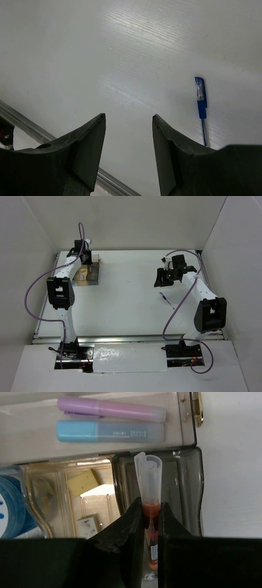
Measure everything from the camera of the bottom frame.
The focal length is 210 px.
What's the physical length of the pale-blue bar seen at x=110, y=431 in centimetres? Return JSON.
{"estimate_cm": 11.7}
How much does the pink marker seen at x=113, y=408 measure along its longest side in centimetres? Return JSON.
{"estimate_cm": 11.7}
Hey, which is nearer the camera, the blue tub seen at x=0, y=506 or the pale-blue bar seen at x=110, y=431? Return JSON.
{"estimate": "blue tub"}
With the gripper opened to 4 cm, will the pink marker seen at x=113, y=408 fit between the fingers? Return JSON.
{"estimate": true}
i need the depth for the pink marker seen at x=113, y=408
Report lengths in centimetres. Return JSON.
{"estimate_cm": 22.4}
